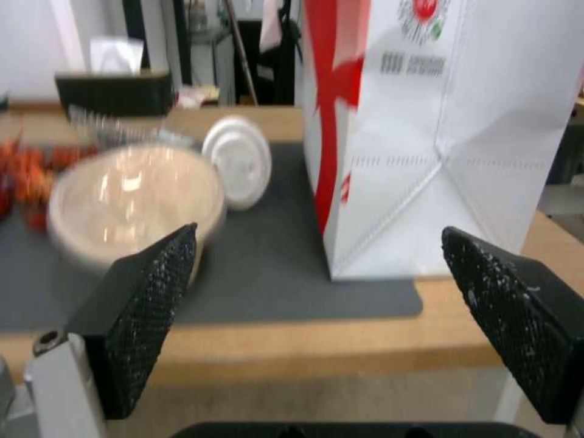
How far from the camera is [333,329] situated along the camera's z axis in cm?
25.2

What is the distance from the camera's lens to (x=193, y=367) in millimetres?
235

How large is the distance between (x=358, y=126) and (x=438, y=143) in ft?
0.238

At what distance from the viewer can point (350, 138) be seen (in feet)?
0.800

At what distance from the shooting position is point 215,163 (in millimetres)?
379

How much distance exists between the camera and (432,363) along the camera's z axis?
0.245m

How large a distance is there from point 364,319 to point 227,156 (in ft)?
0.756

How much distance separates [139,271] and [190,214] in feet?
0.747

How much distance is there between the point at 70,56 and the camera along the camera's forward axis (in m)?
0.732

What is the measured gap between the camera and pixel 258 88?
8.884ft

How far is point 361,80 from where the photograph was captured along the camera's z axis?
22.9 cm

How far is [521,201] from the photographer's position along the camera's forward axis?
272mm

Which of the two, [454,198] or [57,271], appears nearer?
[454,198]

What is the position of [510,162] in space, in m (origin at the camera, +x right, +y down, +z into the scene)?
(0.192, -0.037, 0.259)

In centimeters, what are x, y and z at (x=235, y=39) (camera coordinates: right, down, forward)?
(-49.8, -113.8, 249.1)

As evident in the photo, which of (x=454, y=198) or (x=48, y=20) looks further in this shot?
(x=48, y=20)

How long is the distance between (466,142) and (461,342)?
12.9 centimetres

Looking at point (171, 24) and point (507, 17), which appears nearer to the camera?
point (507, 17)

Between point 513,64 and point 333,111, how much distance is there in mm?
145

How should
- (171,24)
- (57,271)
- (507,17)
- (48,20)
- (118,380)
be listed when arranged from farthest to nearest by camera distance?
1. (171,24)
2. (48,20)
3. (57,271)
4. (507,17)
5. (118,380)

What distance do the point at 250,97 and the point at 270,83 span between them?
0.205 m

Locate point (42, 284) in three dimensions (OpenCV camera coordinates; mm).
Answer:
(-255, 51, 294)

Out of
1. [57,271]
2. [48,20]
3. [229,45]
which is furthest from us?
[229,45]
